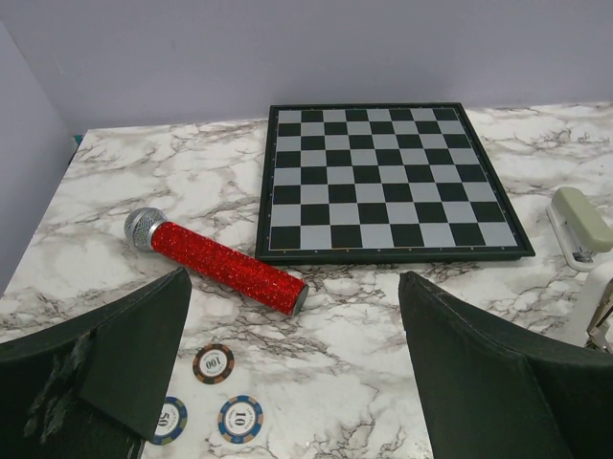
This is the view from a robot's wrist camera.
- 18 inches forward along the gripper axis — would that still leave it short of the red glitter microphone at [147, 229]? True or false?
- false
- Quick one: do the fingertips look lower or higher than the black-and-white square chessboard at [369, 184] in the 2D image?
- lower
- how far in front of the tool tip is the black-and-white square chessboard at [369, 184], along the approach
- 11.3 inches
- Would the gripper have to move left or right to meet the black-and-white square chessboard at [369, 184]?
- right
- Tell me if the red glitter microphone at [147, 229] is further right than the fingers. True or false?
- false
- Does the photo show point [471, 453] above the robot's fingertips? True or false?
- false
